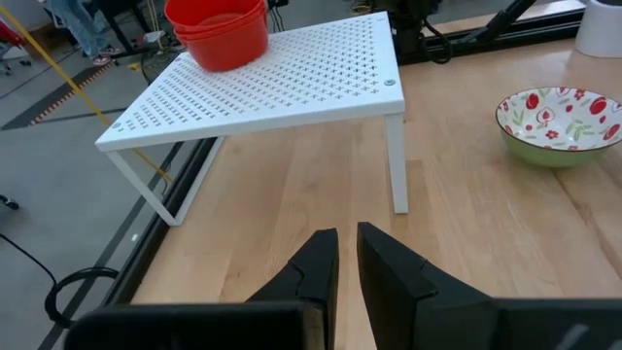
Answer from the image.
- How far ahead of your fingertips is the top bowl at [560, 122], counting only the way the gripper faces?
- Still 28.9 cm.
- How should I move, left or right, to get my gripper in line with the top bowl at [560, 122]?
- Right.
